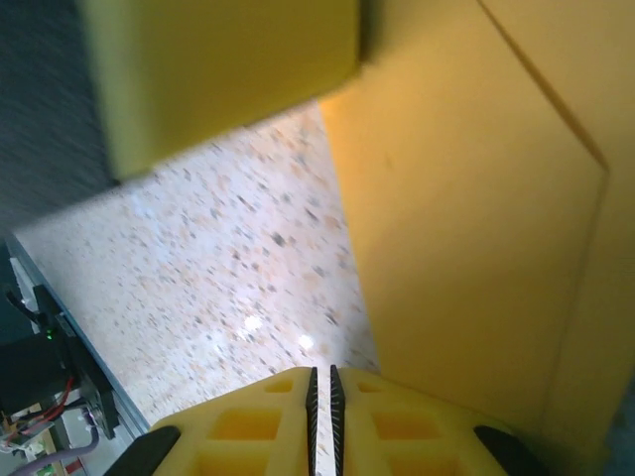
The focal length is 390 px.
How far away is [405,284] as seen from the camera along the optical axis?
7.7 cm

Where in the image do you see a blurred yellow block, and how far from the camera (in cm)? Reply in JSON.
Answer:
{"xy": [219, 80], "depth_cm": 4.4}

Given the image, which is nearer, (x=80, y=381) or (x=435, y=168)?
(x=435, y=168)

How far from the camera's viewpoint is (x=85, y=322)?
0.323 m

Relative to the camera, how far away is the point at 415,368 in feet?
0.265

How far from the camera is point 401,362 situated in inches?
3.27

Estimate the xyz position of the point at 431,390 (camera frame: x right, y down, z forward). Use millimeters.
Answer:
(23, 30, 79)

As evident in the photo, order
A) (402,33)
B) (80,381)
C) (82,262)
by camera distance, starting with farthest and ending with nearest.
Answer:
1. (80,381)
2. (82,262)
3. (402,33)

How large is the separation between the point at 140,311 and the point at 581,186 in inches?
8.16

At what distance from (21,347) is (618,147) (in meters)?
0.450

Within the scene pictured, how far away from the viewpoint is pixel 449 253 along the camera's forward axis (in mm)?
68

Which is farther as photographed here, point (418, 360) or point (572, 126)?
point (418, 360)

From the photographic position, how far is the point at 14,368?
0.339 meters

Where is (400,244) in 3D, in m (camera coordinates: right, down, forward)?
(0.016, 0.000, 0.075)

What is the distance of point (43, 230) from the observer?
0.348 m

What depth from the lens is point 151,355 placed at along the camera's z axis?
214 millimetres

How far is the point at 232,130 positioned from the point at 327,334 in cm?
6.4

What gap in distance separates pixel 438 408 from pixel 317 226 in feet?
0.146

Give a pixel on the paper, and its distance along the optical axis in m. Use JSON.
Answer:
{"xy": [466, 228], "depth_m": 0.064}
